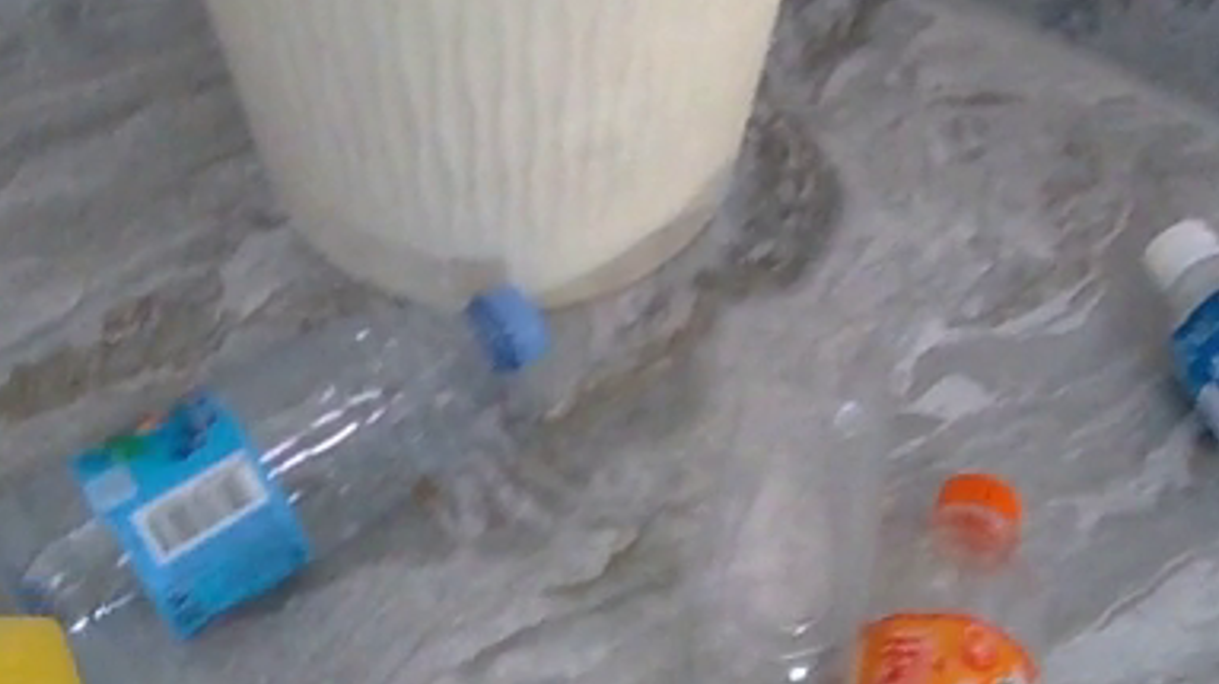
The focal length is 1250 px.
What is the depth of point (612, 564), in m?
0.454
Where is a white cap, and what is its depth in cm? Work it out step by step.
Position in the image: (1185, 243)
Edge pixels: (1150, 270), (1215, 229)
Size in pixels = √((1215 − 1150)² + (270 − 229)²) = 77 px
Actual size ≈ 3.1 cm
Depth = focal length × actual size / size in pixels = 1250 × 3.1 / 77 = 50.3 cm
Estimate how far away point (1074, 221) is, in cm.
58.5
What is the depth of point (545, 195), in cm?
45.8
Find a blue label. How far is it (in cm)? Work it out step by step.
Position in the image: (179, 488)
Edge pixels: (143, 428), (247, 599)
Size in pixels = √((247 − 143)² + (599 − 428)²) = 200 px
Actual size ≈ 6.4 cm
Depth = focal length × actual size / size in pixels = 1250 × 6.4 / 200 = 40.0 cm
